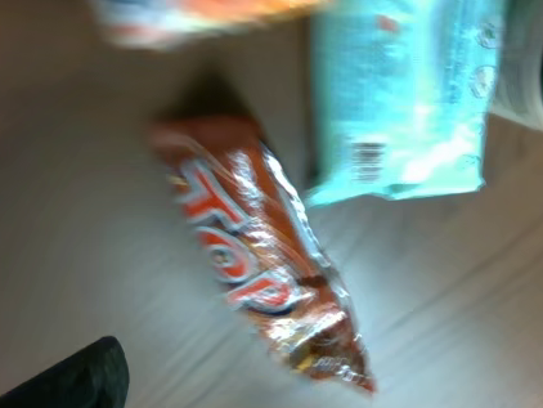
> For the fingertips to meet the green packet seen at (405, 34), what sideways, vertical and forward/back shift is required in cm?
2.9 centimeters right; 6.7 centimeters up; 9.6 centimeters forward.
